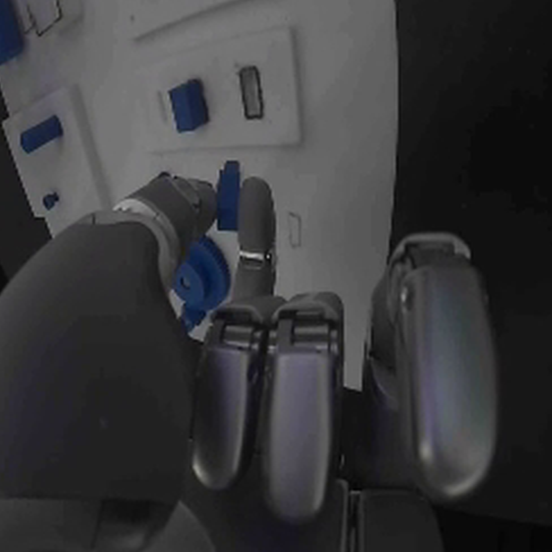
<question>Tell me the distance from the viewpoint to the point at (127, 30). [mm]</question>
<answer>Somewhere near 156 mm.</answer>
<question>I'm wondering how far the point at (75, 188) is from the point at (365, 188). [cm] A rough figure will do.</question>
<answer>25 cm or so.</answer>
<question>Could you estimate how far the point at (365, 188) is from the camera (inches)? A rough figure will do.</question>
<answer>7 in or so.</answer>
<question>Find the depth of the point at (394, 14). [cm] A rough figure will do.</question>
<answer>Looks like 13 cm.</answer>
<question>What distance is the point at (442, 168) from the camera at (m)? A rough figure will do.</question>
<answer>Roughly 0.16 m from the viewpoint.</answer>
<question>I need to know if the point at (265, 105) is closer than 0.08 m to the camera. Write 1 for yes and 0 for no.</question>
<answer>0</answer>
